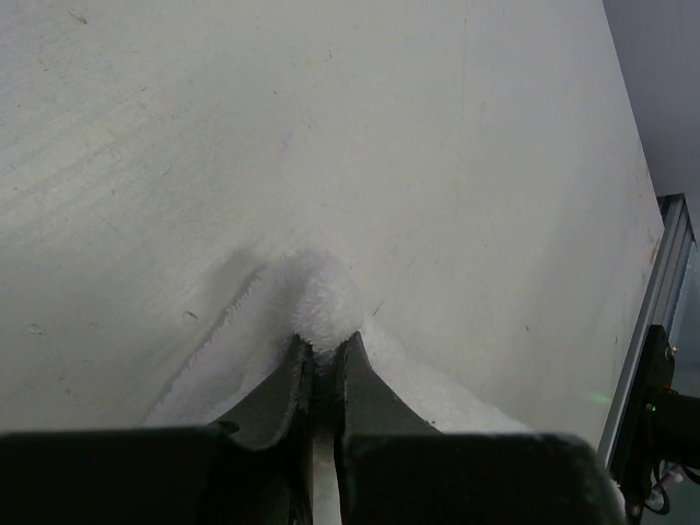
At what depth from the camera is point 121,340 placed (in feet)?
0.416

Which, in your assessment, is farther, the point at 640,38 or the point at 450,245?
the point at 640,38

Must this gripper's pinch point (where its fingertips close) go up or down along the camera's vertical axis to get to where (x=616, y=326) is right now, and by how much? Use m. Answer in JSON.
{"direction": "down", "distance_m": 0.032}

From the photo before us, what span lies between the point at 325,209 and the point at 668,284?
0.496m

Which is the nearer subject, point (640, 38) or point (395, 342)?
point (395, 342)

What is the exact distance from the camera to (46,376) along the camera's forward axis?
0.115 m

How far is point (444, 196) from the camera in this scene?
0.230 m

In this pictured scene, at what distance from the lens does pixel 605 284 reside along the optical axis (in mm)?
379

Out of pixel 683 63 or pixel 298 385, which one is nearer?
pixel 298 385

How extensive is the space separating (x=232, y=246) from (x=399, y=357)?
0.092 meters

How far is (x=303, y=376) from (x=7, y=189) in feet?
0.302

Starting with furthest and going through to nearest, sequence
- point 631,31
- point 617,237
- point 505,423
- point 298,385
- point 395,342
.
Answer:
1. point 631,31
2. point 617,237
3. point 505,423
4. point 395,342
5. point 298,385

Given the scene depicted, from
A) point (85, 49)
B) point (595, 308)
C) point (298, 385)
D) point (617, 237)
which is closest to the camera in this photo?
point (298, 385)

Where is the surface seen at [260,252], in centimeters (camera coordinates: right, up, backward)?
(-3.6, 0.5, -15.8)

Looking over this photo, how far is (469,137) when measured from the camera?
0.247 metres

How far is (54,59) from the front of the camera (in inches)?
4.63

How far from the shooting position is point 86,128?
122 millimetres

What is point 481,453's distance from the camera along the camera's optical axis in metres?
0.032

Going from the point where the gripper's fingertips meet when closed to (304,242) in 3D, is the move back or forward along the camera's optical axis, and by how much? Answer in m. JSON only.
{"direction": "forward", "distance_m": 0.023}

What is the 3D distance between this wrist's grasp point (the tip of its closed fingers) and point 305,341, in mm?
21

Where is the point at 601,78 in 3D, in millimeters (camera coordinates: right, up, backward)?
(222, 171, -385)

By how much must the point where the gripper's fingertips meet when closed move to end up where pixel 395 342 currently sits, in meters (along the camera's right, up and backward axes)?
(0.026, -0.011, -0.051)

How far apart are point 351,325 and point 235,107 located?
8.8 centimetres

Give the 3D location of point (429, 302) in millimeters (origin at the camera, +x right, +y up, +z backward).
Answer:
(37, -19, -219)

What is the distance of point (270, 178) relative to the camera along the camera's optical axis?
161mm

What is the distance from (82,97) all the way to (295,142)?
7.3cm

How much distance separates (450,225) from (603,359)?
0.241 meters
